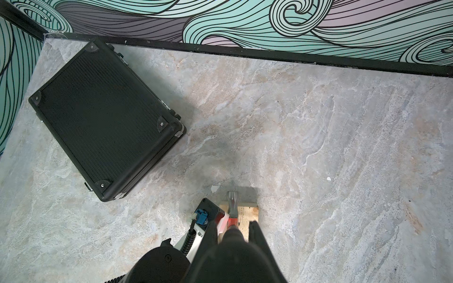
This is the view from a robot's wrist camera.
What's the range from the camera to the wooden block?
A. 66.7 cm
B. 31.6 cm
B.
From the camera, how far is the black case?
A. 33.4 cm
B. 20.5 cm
A.
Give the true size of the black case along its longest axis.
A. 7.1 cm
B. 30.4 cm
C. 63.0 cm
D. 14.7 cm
B.
